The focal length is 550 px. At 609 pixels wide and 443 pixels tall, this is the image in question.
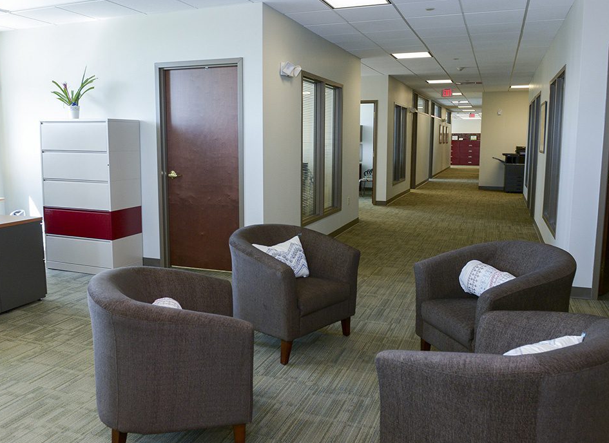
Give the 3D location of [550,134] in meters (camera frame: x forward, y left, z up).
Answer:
(6.48, -2.90, 1.03)

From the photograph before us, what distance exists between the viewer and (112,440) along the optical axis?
2193 millimetres

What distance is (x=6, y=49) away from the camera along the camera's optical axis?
585 cm

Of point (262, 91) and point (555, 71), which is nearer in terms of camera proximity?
point (262, 91)

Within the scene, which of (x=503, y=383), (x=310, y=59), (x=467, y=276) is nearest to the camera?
(x=503, y=383)

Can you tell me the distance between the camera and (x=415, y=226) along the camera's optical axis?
7.95m

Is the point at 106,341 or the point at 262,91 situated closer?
the point at 106,341

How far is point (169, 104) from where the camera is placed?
5.21m

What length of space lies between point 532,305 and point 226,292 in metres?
1.46

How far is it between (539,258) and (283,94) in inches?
120

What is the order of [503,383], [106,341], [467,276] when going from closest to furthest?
[503,383] < [106,341] < [467,276]

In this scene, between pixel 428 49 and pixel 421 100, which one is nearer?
pixel 428 49

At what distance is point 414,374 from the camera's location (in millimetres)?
1726

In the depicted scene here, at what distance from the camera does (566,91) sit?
193 inches

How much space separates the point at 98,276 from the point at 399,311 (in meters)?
2.45

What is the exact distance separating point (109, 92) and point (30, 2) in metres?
1.01

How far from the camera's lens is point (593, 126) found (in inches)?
168

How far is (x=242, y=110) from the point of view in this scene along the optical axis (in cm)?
487

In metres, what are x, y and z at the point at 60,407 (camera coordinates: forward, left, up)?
(2.63, 1.17, -0.89)

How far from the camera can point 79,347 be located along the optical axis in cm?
340

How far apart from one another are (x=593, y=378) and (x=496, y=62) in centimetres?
764

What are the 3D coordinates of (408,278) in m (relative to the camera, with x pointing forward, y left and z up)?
(5.09, -0.96, -0.53)

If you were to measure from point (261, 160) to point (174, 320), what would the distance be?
302cm
